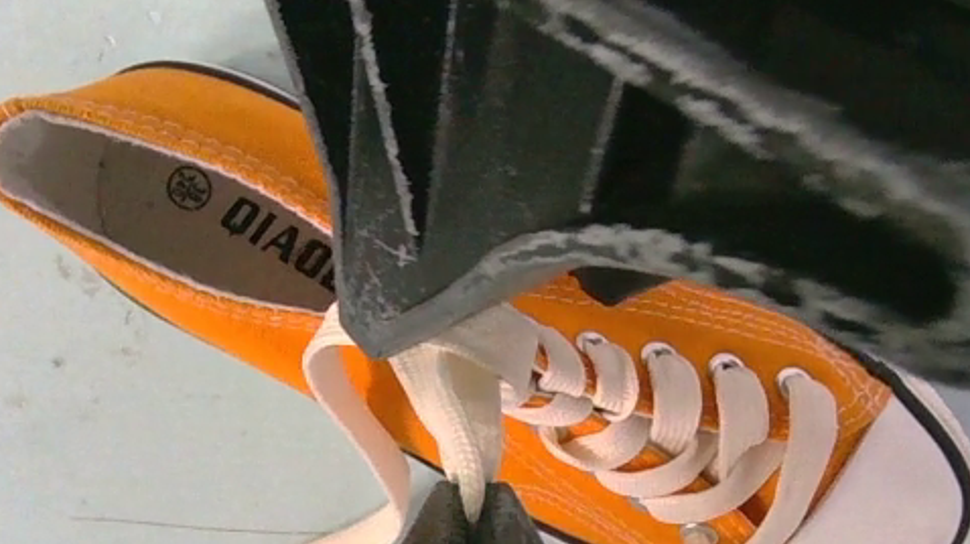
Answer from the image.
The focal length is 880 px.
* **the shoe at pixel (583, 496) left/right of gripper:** Right
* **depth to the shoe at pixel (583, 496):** 21.9 centimetres
